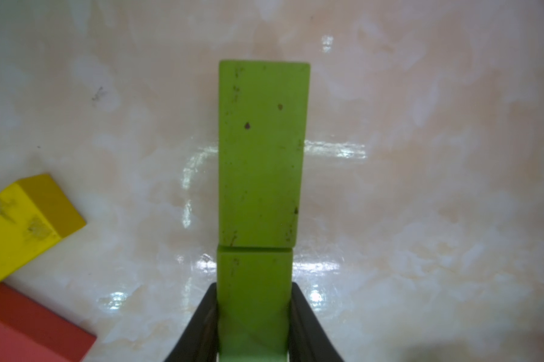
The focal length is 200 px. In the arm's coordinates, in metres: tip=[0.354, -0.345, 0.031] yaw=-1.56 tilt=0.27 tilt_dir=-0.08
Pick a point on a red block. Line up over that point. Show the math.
Red block: at (23, 329)
Spot straight below the gripper: (254, 292)
Gap right in the picture ≈ -0.119 m
Gap up in the picture ≈ -0.024 m
Picture right, in the arm's axes = (cos(yaw), sin(yaw)) = (cos(-1.56), sin(-1.56)) = (0.011, -1.000)
Picture up, in the arm's axes = (-sin(yaw), cos(yaw)) = (1.000, 0.011)
Move = gap right × picture right + gap up × picture up = -0.119 × (0.011, -1.000) + (-0.024) × (1.000, 0.011) = (-0.025, 0.119) m
New position = tip + move = (0.354, -0.345) + (-0.025, 0.119) = (0.329, -0.226) m
Distance to move = √((-0.025)² + 0.119²) = 0.122 m
Lined up before the move (within 0.02 m)? 0.122 ≥ 0.02, so no
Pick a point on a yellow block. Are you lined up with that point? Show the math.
Yellow block: at (14, 232)
Spot straight below the gripper: (254, 292)
Gap right in the picture ≈ -0.109 m
Gap up in the picture ≈ 0.027 m
Picture right, in the arm's axes = (cos(yaw), sin(yaw)) = (cos(-1.56), sin(-1.56)) = (0.011, -1.000)
Picture up, in the arm's axes = (-sin(yaw), cos(yaw)) = (1.000, 0.011)
Move = gap right × picture right + gap up × picture up = -0.109 × (0.011, -1.000) + 0.027 × (1.000, 0.011) = (0.026, 0.109) m
New position = tip + move = (0.354, -0.345) + (0.026, 0.109) = (0.380, -0.236) m
Distance to move = √(0.026² + 0.109²) = 0.112 m
Lined up (within 0.02 m)? 0.112 ≥ 0.02, so no
